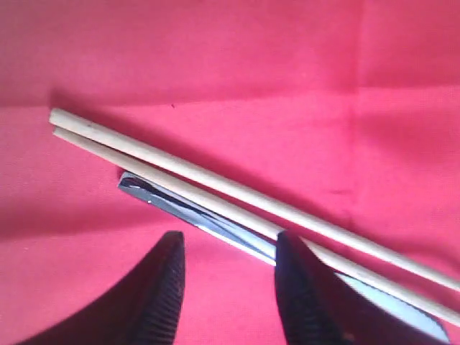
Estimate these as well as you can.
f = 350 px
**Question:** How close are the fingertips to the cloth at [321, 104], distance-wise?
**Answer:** 3.2 inches

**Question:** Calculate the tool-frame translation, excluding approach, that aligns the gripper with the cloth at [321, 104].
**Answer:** right 1.6 inches; up 1.6 inches

